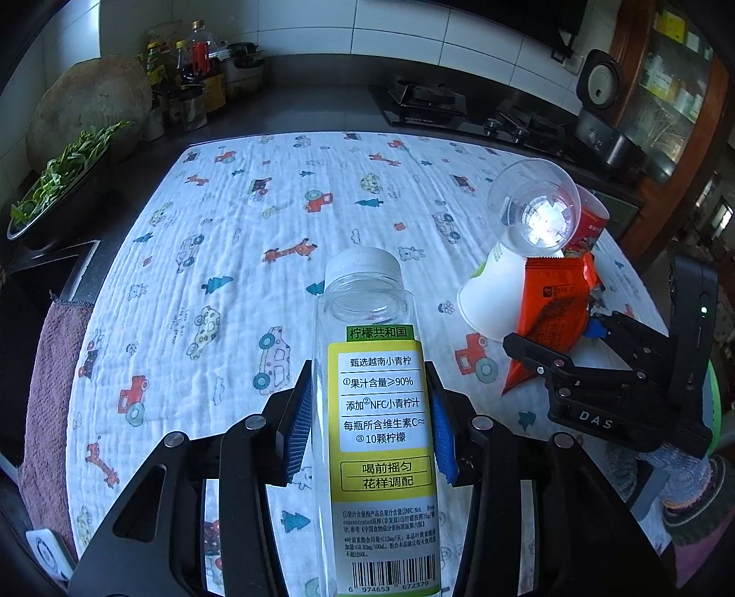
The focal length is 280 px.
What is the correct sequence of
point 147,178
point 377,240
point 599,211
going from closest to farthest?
point 599,211 < point 377,240 < point 147,178

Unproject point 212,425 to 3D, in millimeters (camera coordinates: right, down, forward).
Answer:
(-110, 90, 161)

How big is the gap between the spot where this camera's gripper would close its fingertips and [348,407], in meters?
0.04

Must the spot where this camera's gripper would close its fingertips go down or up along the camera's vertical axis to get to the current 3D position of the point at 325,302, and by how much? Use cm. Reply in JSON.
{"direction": "up", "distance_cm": 3.2}

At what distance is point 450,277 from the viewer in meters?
0.26

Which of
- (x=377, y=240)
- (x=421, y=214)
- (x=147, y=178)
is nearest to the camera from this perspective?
(x=377, y=240)

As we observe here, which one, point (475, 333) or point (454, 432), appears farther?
point (475, 333)

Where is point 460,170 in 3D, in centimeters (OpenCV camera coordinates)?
(14.6, -20.2, 40.6)

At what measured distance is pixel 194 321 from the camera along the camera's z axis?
0.21 metres

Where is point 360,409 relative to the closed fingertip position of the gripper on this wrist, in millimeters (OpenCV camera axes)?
(-3, 2, -42)

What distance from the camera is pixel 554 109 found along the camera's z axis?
34.67 inches

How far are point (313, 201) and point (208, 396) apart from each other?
0.780 feet

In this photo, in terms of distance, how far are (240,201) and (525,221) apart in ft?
1.00

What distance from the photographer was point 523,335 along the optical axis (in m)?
0.16

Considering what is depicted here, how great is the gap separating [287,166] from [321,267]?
0.670 feet

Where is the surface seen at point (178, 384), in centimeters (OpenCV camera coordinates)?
(-14.7, 6.8, 17.3)

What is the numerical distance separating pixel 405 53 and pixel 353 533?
1157 mm

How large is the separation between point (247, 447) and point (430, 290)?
21.2cm

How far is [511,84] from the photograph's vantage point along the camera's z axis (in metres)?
0.81

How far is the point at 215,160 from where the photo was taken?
0.37 metres

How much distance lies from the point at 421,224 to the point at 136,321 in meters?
0.31

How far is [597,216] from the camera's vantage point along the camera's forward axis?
17.4cm

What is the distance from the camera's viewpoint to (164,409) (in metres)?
0.16

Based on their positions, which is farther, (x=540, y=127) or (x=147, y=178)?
(x=540, y=127)

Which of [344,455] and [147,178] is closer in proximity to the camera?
[344,455]

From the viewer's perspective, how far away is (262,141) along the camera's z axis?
1.354 feet

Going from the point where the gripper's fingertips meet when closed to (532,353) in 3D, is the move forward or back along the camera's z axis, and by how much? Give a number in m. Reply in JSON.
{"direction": "forward", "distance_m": 0.025}
